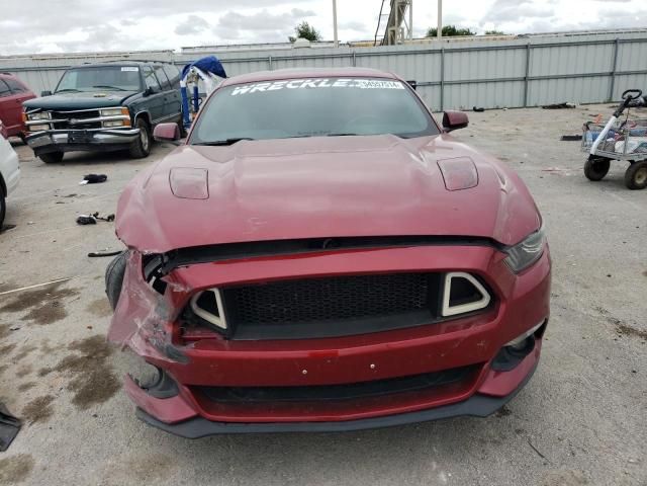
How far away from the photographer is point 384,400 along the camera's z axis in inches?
74.3

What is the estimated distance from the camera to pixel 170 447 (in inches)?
89.2

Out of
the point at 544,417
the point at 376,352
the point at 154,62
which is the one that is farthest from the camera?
the point at 154,62

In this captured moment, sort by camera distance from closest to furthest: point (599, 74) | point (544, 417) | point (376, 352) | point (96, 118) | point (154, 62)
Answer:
point (376, 352) < point (544, 417) < point (96, 118) < point (154, 62) < point (599, 74)

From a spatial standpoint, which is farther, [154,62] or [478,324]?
[154,62]

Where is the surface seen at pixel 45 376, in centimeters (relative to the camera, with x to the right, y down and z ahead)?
(-156, 75, 286)

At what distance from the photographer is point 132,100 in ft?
31.5

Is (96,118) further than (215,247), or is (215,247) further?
(96,118)

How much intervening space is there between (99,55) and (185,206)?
86.4 feet

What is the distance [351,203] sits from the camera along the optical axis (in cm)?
197

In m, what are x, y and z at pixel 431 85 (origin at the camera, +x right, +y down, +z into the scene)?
(3.93, -5.74, 18.58)

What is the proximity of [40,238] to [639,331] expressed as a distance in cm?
550

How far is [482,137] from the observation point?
1199cm

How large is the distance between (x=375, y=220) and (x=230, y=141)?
1.62 m

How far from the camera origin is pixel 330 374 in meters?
1.78

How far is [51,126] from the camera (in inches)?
367

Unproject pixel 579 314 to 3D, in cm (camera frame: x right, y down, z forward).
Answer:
(166, 46, 329)

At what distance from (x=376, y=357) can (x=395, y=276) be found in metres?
0.30

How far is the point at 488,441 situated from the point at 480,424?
0.37 feet

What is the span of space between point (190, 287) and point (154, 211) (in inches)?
18.0

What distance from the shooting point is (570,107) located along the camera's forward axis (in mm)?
17500

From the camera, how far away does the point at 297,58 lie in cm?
1834

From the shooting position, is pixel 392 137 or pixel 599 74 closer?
pixel 392 137
